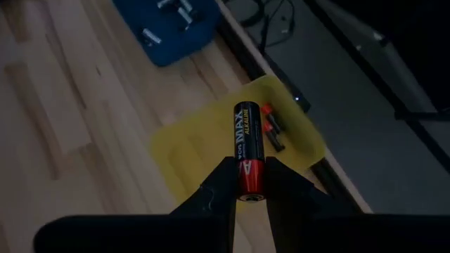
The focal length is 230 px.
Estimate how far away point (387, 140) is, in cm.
129.0
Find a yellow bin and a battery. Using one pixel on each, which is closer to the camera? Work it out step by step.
Yellow bin: pixel (197, 152), depth ~ 32.5 cm
Battery: pixel (247, 146), depth ~ 10.4 cm
Depths: 10.4 < 32.5
Answer: battery
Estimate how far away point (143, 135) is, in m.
0.33
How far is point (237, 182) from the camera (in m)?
0.10
